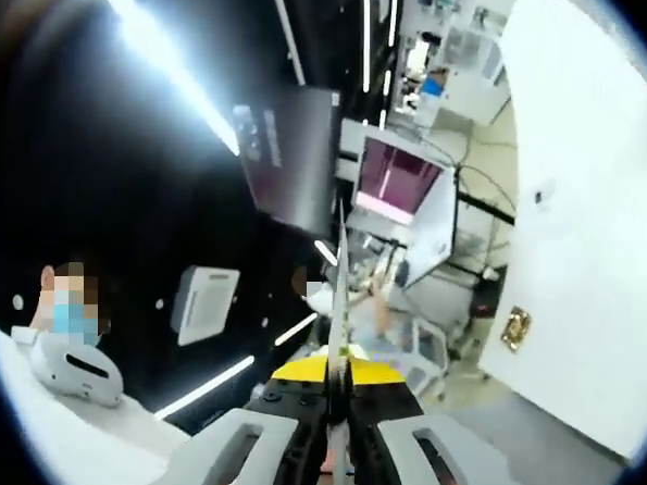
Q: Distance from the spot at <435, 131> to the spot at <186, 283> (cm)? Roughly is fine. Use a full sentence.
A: As the crow flies, the spot at <186, 283> to the spot at <435, 131> is 376 centimetres.
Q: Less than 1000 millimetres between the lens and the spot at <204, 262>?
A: No.
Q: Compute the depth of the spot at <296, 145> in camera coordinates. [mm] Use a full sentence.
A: The spot at <296, 145> lies at roughly 590 millimetres from the camera.
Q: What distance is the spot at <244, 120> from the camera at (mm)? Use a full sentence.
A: The spot at <244, 120> is at a depth of 575 millimetres.
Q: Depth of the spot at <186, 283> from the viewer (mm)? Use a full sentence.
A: The spot at <186, 283> appears at a camera distance of 2055 millimetres.
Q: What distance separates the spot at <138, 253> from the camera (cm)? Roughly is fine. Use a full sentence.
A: The depth of the spot at <138, 253> is 156 centimetres.
